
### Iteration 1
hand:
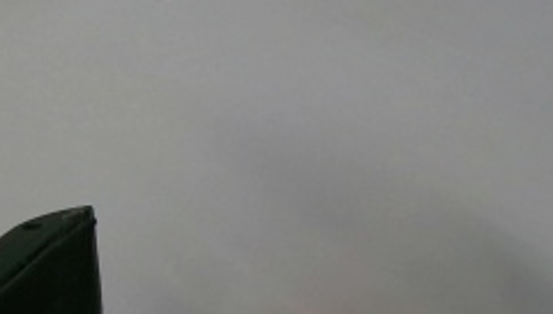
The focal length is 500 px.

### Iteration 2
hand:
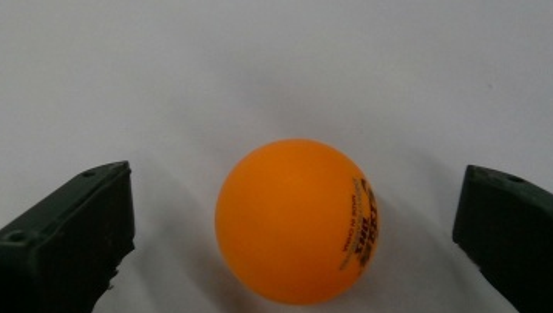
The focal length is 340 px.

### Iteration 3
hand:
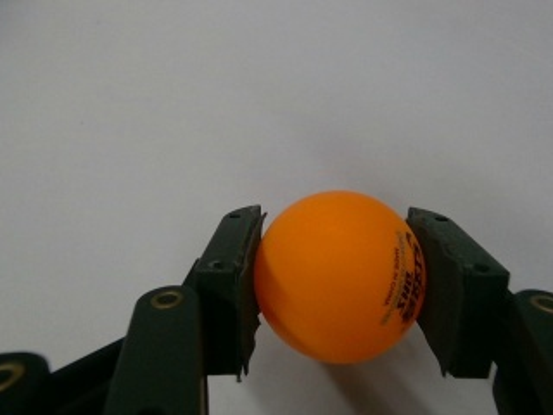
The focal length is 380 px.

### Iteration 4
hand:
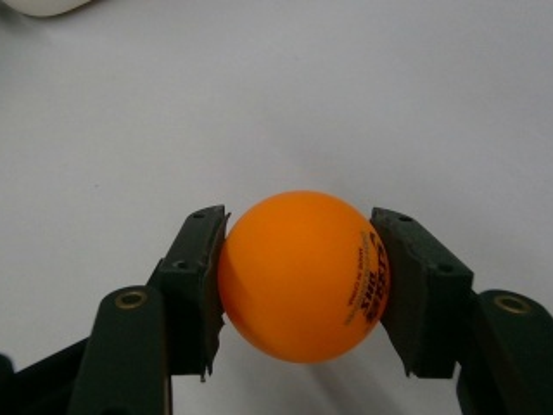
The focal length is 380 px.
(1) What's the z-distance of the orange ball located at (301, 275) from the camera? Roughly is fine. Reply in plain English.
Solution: Roughly 72 millimetres.
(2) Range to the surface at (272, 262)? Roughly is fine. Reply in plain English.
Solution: The depth is 74 millimetres.
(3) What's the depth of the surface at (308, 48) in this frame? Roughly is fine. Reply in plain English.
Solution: Estimated at 213 millimetres.
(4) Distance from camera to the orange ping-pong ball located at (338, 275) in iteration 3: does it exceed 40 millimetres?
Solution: Yes
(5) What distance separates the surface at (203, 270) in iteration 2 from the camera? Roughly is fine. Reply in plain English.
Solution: 96 millimetres or so.
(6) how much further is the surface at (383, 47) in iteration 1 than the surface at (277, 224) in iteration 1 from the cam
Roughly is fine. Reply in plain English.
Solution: The surface at (383, 47) in iteration 1 sits 46 millimetres further back.
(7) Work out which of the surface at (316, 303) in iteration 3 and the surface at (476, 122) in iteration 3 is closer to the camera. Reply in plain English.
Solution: The surface at (316, 303) in iteration 3, I think.
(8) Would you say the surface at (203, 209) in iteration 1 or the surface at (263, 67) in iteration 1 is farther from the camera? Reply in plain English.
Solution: The surface at (263, 67) in iteration 1, it's more distant.
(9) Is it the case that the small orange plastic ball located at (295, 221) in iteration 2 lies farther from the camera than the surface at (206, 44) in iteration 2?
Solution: No
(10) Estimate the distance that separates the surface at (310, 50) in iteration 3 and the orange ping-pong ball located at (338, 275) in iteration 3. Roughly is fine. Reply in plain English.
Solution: Around 145 millimetres, point to point.
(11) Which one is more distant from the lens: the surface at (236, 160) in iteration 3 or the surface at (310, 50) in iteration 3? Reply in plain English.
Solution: The surface at (310, 50) in iteration 3 lies farther out.
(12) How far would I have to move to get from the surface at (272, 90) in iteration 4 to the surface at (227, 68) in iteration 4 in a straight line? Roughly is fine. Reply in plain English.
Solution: They're about 32 millimetres apart.
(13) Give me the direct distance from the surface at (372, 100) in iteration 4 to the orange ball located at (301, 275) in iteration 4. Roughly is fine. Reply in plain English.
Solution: 143 millimetres
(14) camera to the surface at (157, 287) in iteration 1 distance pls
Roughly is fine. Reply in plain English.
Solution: Approximately 145 millimetres.
